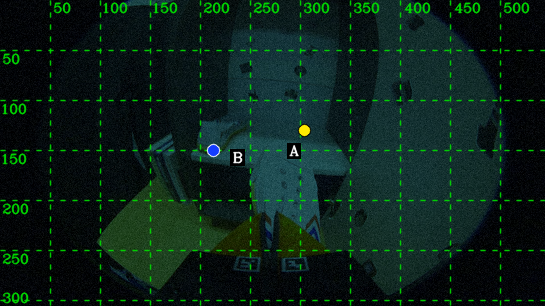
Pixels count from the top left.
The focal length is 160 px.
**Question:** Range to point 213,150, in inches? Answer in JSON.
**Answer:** {"result_in": 12.0}

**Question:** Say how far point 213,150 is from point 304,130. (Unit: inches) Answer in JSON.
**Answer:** {"result_in": 11.1}

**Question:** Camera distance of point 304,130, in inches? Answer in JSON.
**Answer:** {"result_in": 18.5}

